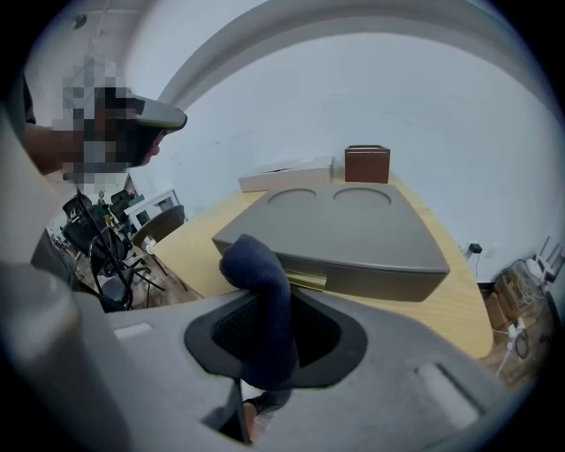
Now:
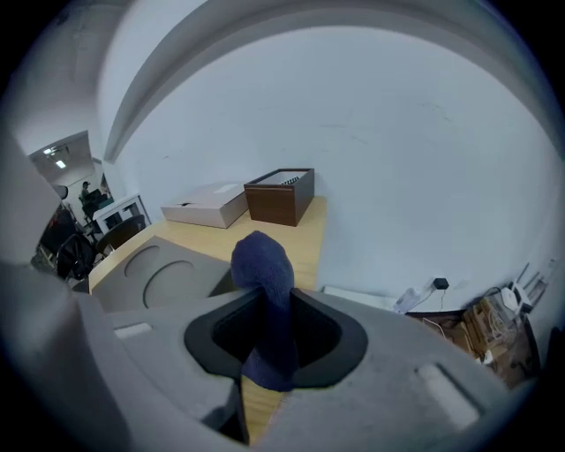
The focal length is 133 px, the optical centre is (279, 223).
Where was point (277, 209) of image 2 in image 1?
[373, 169]
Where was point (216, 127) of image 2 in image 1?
[283, 110]
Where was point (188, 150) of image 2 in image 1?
[246, 133]
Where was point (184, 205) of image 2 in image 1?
[276, 171]
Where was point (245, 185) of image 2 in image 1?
[345, 150]
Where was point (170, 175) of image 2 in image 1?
[219, 161]
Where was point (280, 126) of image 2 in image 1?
[349, 110]
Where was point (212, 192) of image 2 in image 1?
[295, 163]
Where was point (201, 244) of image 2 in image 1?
hidden
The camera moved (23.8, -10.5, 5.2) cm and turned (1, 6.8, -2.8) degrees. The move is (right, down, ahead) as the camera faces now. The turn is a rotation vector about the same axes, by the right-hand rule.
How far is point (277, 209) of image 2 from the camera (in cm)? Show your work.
Same point in image 1: (373, 169)
Lens distortion: too large to triangulate
Depth by eye ≈ 30.1 cm
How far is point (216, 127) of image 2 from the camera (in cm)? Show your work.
Same point in image 1: (283, 110)
Lens distortion: too large to triangulate
Depth by eye ≈ 44.3 cm
